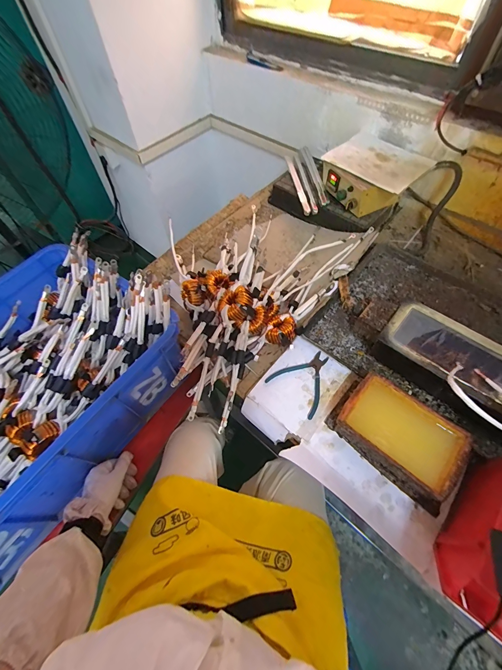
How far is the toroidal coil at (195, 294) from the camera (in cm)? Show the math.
Edges: (194, 278), (194, 306)
Real size ≈ 7.0 cm
Size in pixels = 306 − 278 = 28 px
Focal length ≈ 290 px
Distance from the camera = focal length × real size / size in pixels = 290 × 7.0 / 28 = 72.5 cm
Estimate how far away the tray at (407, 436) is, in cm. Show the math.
Edges: (341, 399), (454, 490)
Real size ≈ 26.9 cm
Size in pixels = √((454 − 341)² + (490 − 399)²) = 145 px
Distance from the camera = focal length × real size / size in pixels = 290 × 26.9 / 145 = 53.8 cm
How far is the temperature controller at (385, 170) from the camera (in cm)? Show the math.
Edges: (354, 215), (420, 155)
Real size ≈ 26.2 cm
Size in pixels = √((420 − 354)² + (215 − 155)²) = 89 px
Distance from the camera = focal length × real size / size in pixels = 290 × 26.2 / 89 = 85.4 cm
